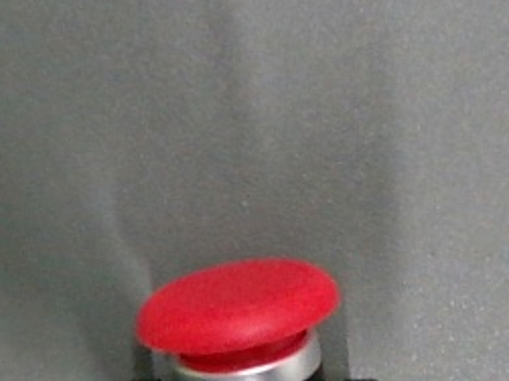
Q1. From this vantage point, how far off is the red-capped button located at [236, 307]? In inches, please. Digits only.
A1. 5.7

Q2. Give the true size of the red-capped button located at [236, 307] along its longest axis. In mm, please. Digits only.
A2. 38

